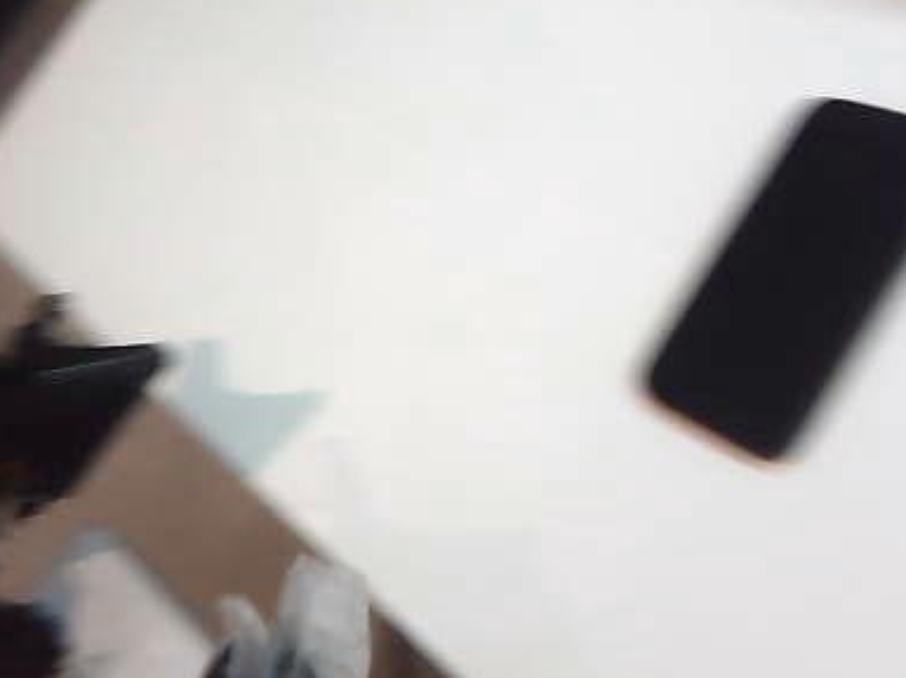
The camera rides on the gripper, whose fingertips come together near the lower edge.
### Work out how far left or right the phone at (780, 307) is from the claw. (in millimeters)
From here, 182 mm right.

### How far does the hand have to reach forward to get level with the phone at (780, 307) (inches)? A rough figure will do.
13 in along the approach axis.

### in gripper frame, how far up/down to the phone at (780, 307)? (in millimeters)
The gripper should go 191 mm down.

